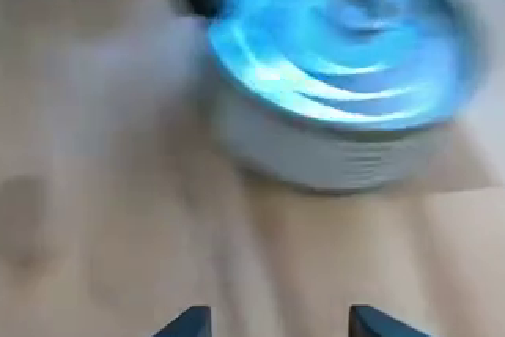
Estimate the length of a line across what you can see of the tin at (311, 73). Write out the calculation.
Actual span ≈ 7.4 cm
Edges: (221, 73), (479, 73)
Span in pixels = 479 - 221 = 258 px
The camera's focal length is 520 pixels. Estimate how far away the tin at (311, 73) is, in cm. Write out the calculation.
Distance from the camera = focal length × actual span / span in pixels = 520 × 7.4 / 258 = 14.9 cm
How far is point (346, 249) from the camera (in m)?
0.152
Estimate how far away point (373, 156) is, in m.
0.144
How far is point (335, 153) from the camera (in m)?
0.143
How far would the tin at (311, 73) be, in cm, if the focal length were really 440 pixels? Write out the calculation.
Distance from the camera = focal length × actual span / span in pixels = 440 × 7.4 / 258 = 12.6 cm
